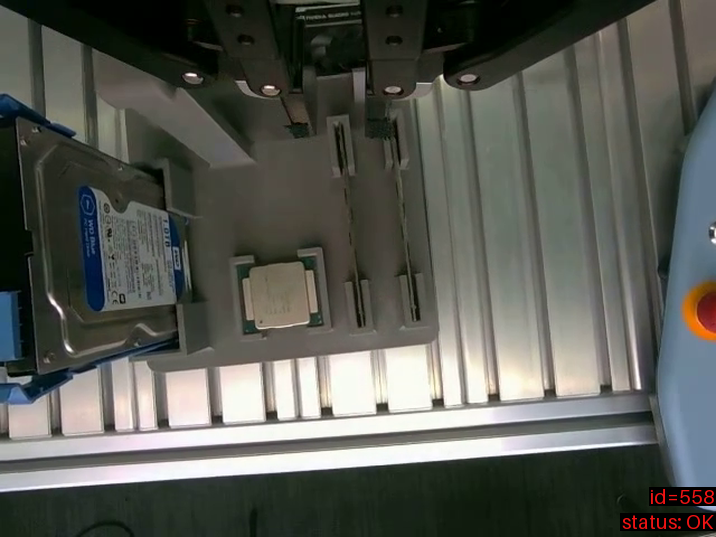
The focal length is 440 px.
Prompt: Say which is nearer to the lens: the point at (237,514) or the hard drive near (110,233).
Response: the hard drive near (110,233)

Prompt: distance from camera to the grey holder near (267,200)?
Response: about 31.3 centimeters

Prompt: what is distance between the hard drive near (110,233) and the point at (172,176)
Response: about 7.8 centimeters

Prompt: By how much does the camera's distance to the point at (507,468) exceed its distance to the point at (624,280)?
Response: about 82.9 centimeters

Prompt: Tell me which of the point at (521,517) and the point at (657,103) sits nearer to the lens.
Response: the point at (657,103)

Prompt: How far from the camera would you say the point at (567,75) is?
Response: about 31.9 centimeters

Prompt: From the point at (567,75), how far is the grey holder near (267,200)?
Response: about 23.6 centimeters

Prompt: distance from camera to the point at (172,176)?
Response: about 28.3 centimeters

